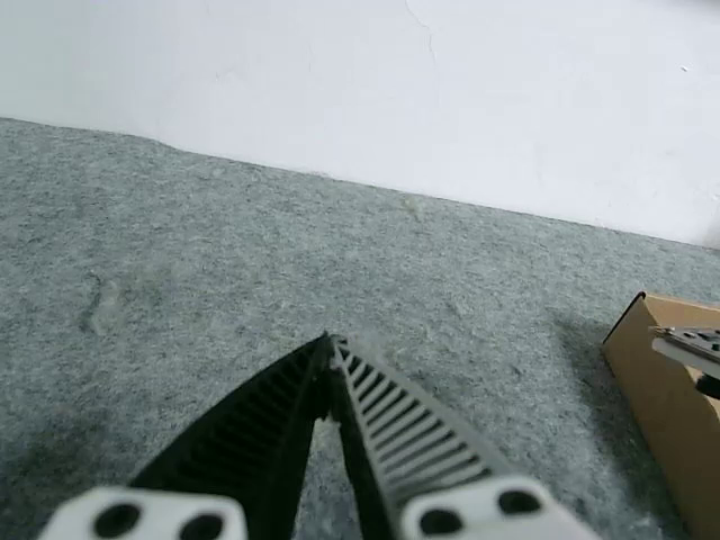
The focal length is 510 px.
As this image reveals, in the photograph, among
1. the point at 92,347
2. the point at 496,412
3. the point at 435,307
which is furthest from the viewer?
the point at 435,307

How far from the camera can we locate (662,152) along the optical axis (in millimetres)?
455

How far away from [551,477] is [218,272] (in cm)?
21.3

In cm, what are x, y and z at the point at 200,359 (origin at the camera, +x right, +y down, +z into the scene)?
(-7.9, 4.4, 25.3)

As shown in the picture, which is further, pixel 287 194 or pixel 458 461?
pixel 287 194

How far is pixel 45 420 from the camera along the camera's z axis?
210 millimetres

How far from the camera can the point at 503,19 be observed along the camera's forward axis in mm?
383

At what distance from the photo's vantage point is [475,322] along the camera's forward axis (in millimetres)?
329

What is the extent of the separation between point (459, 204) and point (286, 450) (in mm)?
394

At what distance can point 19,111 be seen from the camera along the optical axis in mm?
402

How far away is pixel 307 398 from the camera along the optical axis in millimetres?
107

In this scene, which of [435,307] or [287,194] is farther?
[287,194]

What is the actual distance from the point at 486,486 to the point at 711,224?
547 mm

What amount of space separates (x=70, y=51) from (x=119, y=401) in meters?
0.290

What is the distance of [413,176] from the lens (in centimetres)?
45.4

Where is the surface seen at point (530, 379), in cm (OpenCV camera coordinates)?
(9.9, 6.4, 29.6)

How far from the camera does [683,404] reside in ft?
0.844

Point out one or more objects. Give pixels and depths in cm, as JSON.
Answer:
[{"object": "white wall", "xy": [451, 79], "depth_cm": 40.6}]
